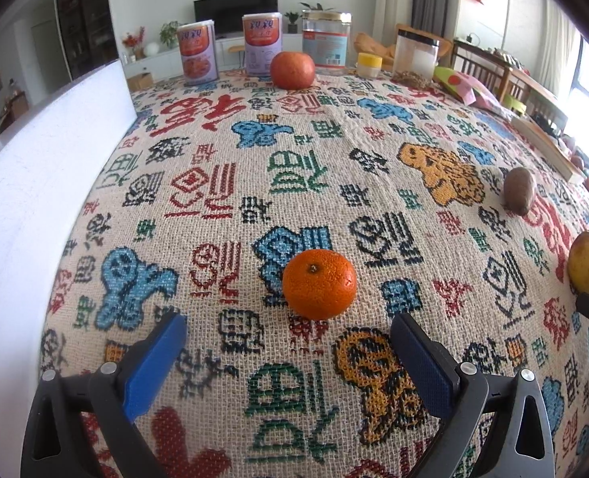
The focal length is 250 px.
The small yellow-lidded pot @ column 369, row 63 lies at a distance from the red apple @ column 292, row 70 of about 18 centimetres.
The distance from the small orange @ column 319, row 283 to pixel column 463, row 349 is 9 centimetres.
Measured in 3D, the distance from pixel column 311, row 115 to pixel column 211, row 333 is 23 centimetres.
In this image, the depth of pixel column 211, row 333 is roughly 11 centimetres.
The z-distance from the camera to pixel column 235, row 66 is 207 centimetres.
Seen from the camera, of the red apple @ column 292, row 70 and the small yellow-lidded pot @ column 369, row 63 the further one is the small yellow-lidded pot.
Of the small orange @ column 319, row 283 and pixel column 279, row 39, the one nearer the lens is the small orange @ column 319, row 283.
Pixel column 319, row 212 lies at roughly 15 centimetres from the camera.
